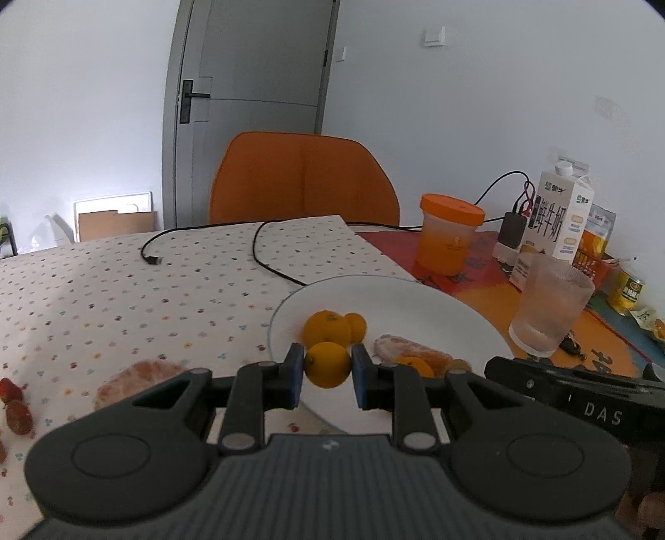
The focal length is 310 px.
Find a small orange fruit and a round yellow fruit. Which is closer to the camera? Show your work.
Small orange fruit: at (358, 327), depth ~ 26.7 cm
Round yellow fruit: at (326, 360), depth ~ 13.3 cm
Comparison: 13.3 < 26.7
Answer: round yellow fruit
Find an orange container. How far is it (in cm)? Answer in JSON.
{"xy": [451, 220], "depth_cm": 40.6}
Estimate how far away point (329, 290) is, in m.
0.29
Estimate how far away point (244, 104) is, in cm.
138.5
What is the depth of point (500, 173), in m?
0.77
